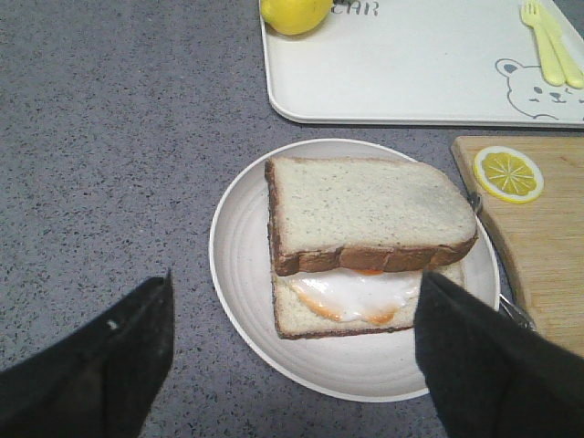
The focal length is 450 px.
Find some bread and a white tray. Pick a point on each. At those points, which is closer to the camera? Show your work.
Bread: at (356, 213), depth ≈ 29.9 cm
White tray: at (421, 61), depth ≈ 48.7 cm
Comparison: 29.9 < 48.7
Closer: bread
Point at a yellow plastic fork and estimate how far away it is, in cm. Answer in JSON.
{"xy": [552, 72], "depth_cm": 49.3}
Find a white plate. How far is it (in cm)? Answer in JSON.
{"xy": [368, 367], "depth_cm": 28.6}
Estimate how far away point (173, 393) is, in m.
0.264
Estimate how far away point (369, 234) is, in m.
0.286
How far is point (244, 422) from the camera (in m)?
0.261
